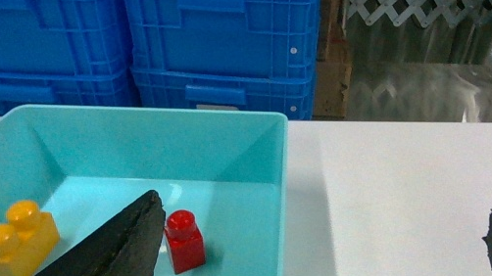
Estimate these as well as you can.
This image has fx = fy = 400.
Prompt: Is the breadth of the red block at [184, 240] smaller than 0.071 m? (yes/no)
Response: yes

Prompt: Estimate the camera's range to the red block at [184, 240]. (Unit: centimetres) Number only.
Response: 35.9

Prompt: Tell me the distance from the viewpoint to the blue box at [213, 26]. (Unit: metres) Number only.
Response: 0.622

